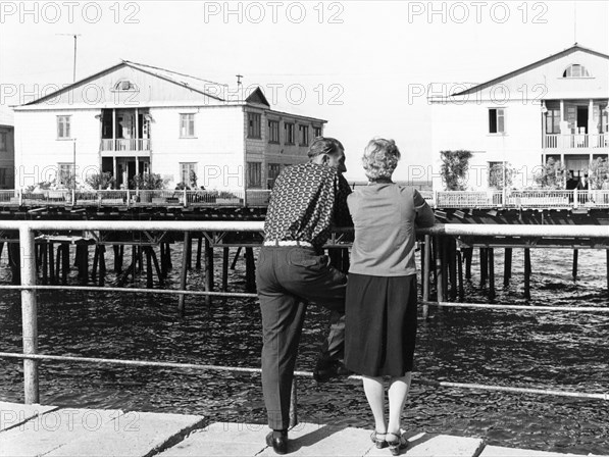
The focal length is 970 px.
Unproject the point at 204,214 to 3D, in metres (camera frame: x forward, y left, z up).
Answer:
(39.50, 4.08, 0.56)

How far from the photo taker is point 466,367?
2044 cm

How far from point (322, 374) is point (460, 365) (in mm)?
16302

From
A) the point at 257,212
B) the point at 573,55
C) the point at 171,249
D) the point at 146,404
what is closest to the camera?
the point at 146,404

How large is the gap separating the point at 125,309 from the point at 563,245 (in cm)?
1350

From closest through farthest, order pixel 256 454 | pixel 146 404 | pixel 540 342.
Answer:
pixel 256 454
pixel 146 404
pixel 540 342

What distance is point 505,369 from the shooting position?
2006 cm

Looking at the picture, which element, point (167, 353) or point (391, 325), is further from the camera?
point (167, 353)

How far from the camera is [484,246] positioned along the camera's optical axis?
28.8 metres

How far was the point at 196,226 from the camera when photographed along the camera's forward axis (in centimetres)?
530

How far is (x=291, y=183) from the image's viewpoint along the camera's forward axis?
16.0ft

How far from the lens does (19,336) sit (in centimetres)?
2421

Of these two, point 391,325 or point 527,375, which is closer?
point 391,325

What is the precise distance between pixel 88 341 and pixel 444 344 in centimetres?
876

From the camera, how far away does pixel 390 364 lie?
469 centimetres

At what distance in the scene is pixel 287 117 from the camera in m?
61.4

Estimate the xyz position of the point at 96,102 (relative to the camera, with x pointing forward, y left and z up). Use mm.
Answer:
(56244, 12105, 7328)

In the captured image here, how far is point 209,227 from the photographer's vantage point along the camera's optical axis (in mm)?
5246

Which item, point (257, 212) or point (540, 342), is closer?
point (540, 342)

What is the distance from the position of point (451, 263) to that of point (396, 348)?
94.2ft

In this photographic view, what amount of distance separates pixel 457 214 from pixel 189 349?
43.5 ft

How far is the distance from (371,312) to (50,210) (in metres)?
37.8

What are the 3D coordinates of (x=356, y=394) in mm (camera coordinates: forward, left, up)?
(16829, -905, -2885)
